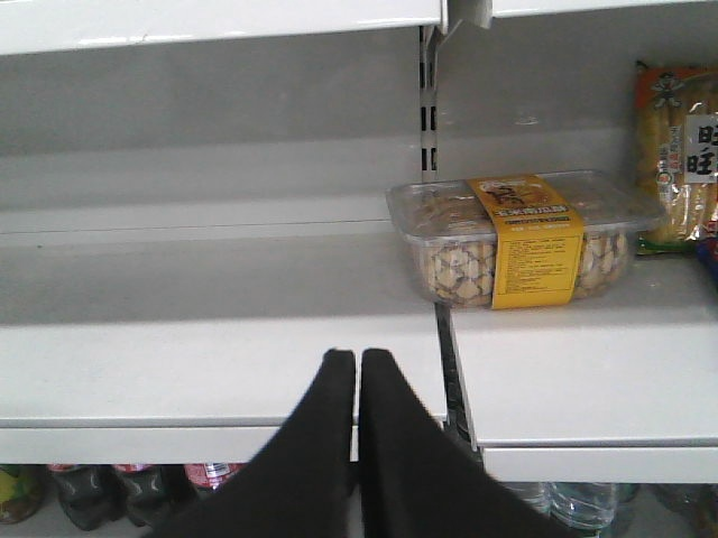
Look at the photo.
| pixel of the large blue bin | not in this picture |
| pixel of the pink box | no pink box in this image |
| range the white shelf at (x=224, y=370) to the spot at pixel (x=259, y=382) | 0.039 m |
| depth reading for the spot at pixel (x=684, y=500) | 0.648 m |
